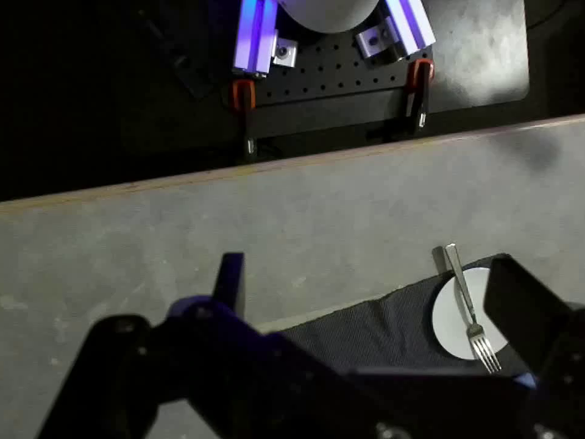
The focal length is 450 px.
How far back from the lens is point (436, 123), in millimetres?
Close to 778 millimetres.

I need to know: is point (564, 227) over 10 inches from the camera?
yep

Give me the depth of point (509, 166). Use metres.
Estimated at 0.677 metres.

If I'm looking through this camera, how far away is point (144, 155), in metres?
Looks like 0.625 metres.

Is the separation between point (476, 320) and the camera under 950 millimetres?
yep

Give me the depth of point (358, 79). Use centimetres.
It's about 65.3 centimetres away.

